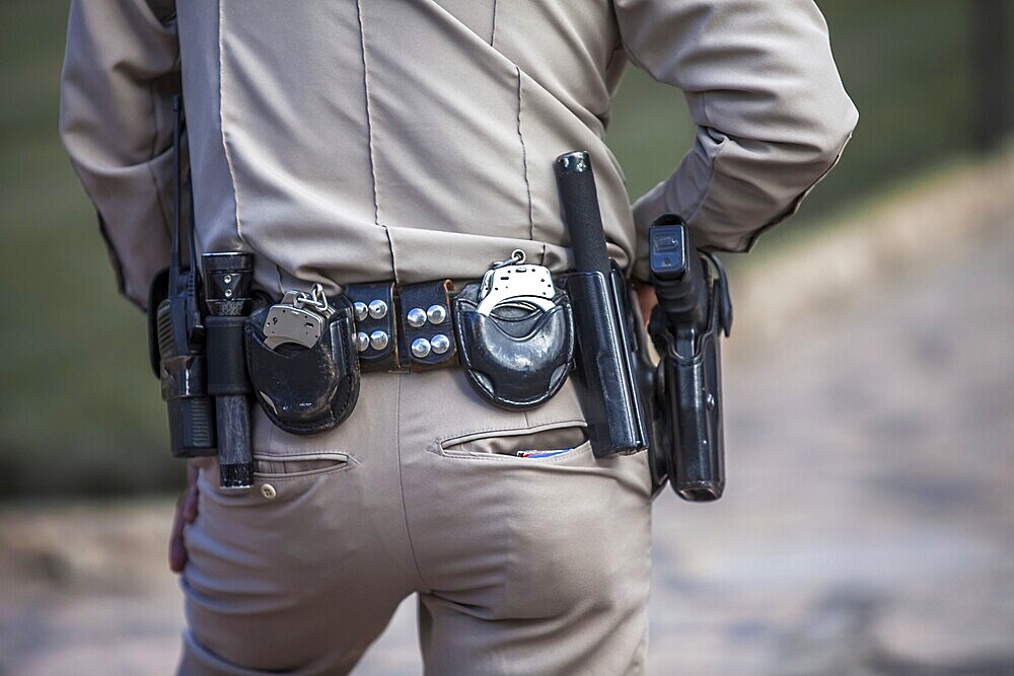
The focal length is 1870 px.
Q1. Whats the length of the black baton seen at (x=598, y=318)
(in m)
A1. I'd put the black baton seen at (x=598, y=318) at 0.22 meters.

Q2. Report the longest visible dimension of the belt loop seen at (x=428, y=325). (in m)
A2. around 0.06 meters

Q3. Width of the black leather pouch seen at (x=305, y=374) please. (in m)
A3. Looks like 0.10 meters.

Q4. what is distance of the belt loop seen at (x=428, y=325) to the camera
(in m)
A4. That's 1.36 meters.

